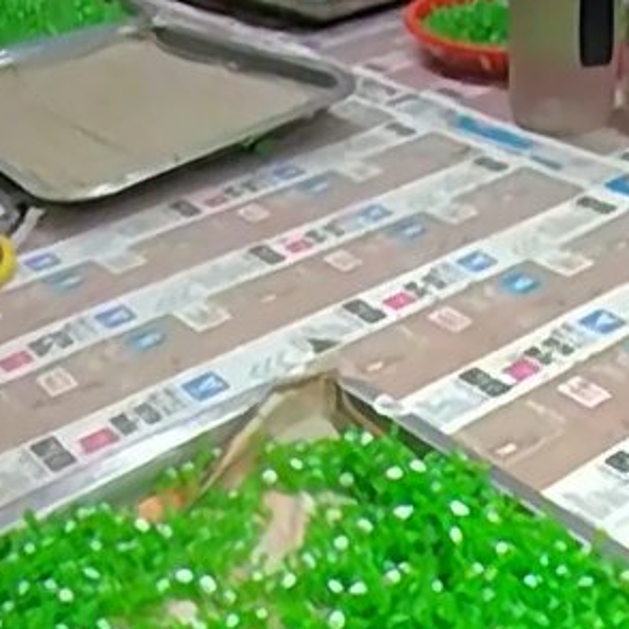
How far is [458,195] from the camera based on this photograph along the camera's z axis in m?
0.806

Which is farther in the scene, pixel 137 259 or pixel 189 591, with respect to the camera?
pixel 137 259

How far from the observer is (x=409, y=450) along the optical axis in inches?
20.44

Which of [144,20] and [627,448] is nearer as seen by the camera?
[627,448]

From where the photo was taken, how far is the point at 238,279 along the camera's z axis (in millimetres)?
739

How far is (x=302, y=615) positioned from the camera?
463 millimetres

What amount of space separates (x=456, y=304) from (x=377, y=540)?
0.220m

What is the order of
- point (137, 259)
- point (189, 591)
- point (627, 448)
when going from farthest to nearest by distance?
point (137, 259)
point (627, 448)
point (189, 591)

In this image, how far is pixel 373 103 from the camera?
95.3 cm

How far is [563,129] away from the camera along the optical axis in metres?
0.902

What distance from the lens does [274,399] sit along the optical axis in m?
0.564

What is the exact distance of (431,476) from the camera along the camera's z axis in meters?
0.503

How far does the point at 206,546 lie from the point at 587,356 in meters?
0.228

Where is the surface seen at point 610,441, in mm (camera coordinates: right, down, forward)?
(137, 59, 559)

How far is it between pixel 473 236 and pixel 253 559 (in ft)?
1.052

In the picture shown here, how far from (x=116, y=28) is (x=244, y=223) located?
45.4 cm

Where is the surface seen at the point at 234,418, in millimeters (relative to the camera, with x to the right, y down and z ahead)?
(-37, 48, 562)

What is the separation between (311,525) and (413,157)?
0.422 meters

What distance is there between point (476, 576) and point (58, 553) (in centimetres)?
17.0

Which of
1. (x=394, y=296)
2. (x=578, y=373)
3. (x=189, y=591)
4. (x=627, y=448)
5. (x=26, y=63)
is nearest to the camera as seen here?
(x=189, y=591)

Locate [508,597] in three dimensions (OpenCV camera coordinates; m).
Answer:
(0.069, 0.101, 0.435)

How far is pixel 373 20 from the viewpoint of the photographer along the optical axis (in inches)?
47.03

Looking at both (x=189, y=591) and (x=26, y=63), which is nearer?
(x=189, y=591)
